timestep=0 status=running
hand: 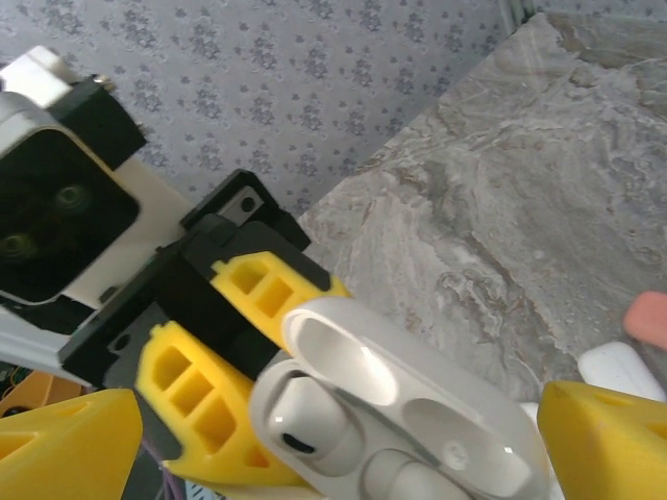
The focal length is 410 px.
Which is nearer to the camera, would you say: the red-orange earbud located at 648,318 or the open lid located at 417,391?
The open lid

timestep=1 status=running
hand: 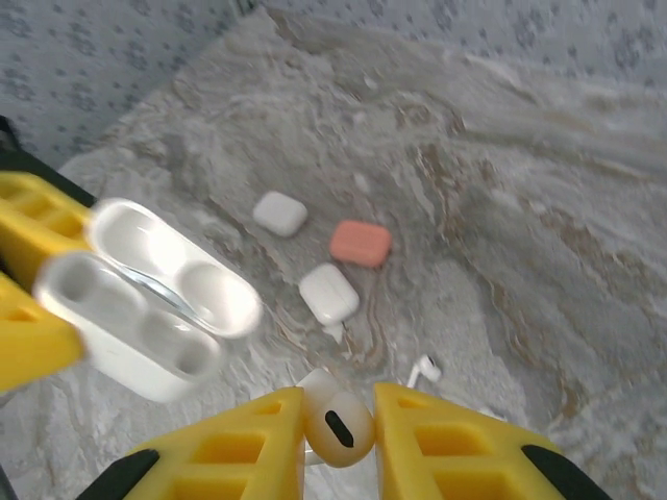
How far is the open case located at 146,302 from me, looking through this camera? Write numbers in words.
Thirteen centimetres

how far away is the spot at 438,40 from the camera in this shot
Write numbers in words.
Fifty-eight centimetres

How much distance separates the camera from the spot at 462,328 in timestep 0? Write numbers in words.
Forty-three centimetres

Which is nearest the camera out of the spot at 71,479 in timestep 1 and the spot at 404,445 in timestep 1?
The spot at 404,445 in timestep 1

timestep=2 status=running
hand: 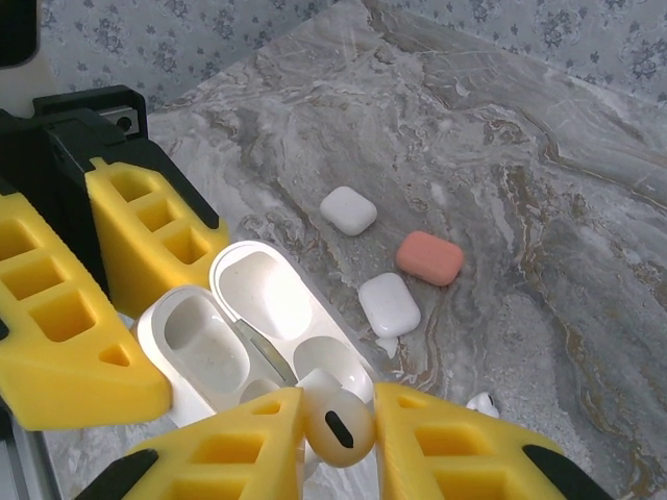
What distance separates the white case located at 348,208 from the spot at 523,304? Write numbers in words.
Nineteen centimetres

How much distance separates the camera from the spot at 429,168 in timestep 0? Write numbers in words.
Sixty-one centimetres

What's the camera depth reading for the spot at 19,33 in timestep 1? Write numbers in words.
Fifty-seven centimetres

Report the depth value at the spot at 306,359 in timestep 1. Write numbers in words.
Thirty-seven centimetres

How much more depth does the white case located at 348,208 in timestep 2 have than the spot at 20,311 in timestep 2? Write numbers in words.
Thirty-four centimetres

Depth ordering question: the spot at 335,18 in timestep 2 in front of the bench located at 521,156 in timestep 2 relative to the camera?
No

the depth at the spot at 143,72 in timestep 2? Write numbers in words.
Sixty-five centimetres

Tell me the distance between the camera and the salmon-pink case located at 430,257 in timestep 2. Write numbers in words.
Thirty-eight centimetres

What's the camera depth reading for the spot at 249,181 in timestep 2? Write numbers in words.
Fifty-one centimetres

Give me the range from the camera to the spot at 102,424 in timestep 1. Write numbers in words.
Thirty-eight centimetres

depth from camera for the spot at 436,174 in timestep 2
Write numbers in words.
Forty-six centimetres

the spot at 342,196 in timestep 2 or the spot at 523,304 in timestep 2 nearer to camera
The spot at 523,304 in timestep 2

